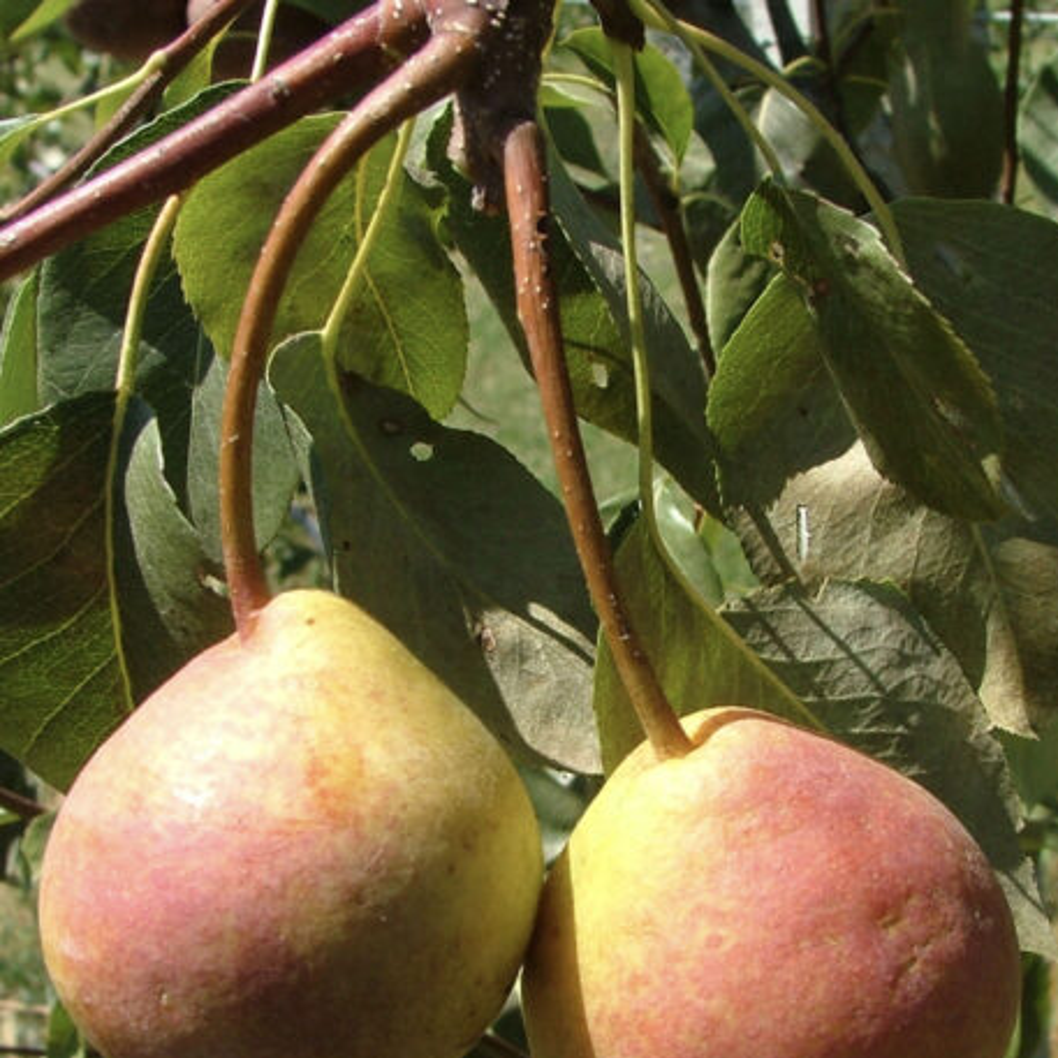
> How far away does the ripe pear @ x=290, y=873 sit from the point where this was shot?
about 28.3 cm
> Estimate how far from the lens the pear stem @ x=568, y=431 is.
about 28.4 cm
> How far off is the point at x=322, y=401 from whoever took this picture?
about 35.3 cm
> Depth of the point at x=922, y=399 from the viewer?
about 32.3 cm
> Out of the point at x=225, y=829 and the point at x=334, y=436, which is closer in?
the point at x=225, y=829
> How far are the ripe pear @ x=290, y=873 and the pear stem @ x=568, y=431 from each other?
about 5.2 cm
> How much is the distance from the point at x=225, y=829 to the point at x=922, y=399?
about 9.5 cm
